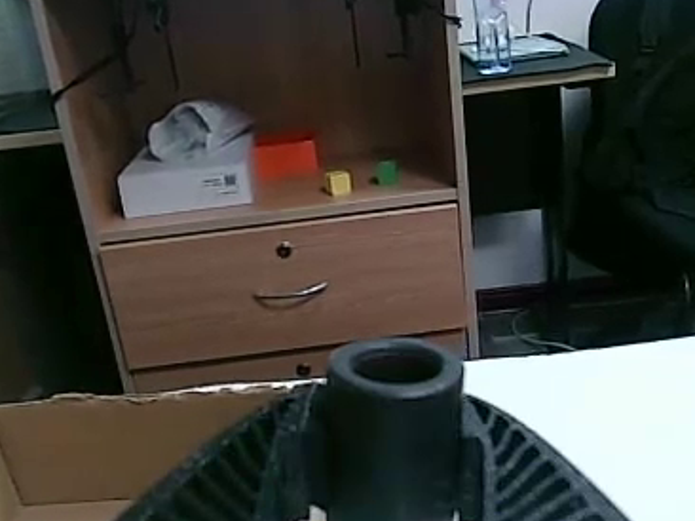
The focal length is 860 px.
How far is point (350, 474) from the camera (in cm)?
13.1
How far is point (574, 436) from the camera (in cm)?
36.0
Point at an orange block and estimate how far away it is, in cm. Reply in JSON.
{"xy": [285, 154], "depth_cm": 111.6}
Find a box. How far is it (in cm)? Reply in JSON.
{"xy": [156, 187], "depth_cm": 101.1}
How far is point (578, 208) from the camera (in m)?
1.488
